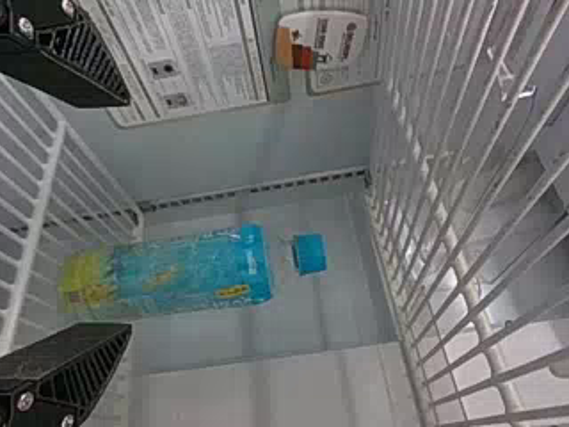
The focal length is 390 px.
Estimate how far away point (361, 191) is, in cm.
46.5
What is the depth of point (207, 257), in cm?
28.3
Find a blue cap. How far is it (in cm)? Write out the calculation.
Location: (308, 248)
Edges: (307, 236), (311, 273)
Span in pixels = sqrt((311 - 307)**2 + (273 - 236)**2) = 37 px
Real span ~ 2.8 cm
Depth = focal length * real span / span in pixels = 390 * 2.8 / 37 = 29.5 cm
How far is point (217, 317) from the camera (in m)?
0.433
